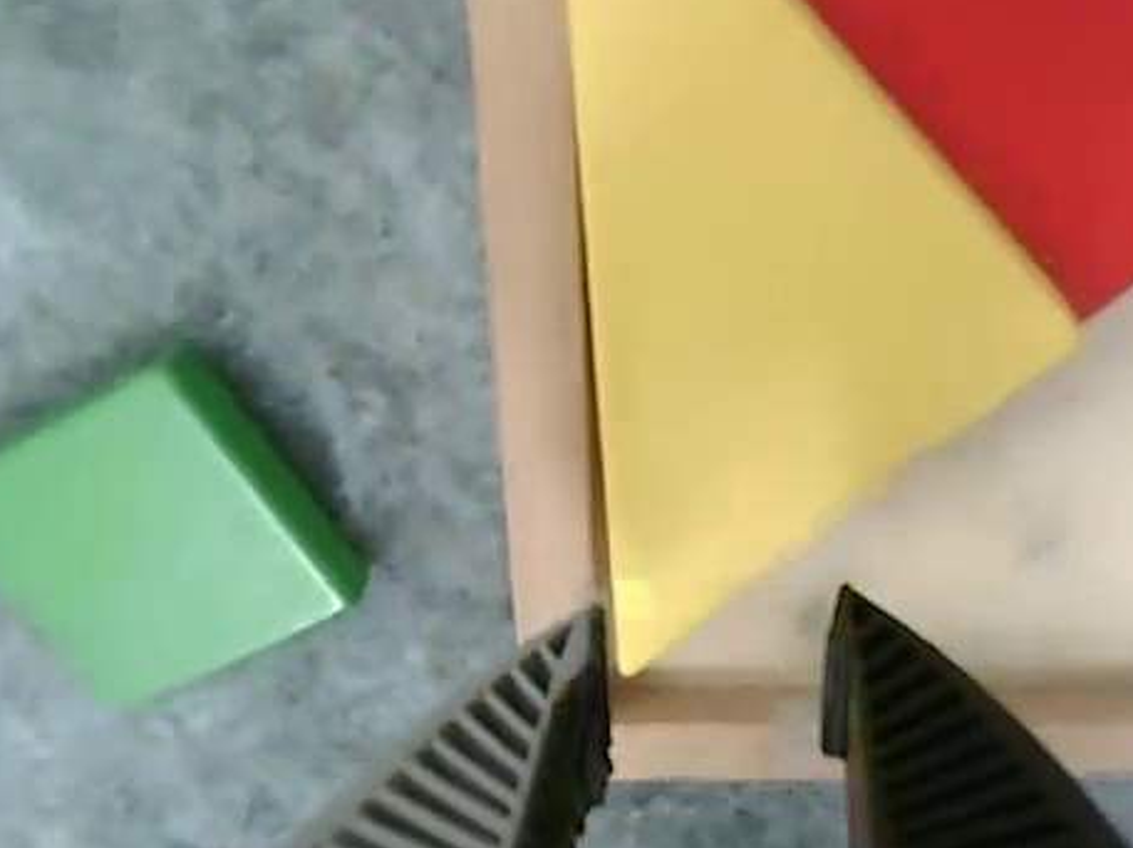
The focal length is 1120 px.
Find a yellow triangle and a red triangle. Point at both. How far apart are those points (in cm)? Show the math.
Yellow triangle: at (779, 278), depth: about 11.2 cm
Red triangle: at (1126, 55), depth: about 10.2 cm
Gap across the image: about 3.6 cm
Depth gap = 11.2 - 10.2 = 1.0 cm
Straight-line distance = sqrt(gap across the image^2 + depth gap^2) = sqrt(3.6^2 + 1.0^2) = 3.7 cm
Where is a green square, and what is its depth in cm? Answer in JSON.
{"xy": [147, 529], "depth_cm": 13.5}
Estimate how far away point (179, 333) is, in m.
0.129
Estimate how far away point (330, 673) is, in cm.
15.5
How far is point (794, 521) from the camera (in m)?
0.126
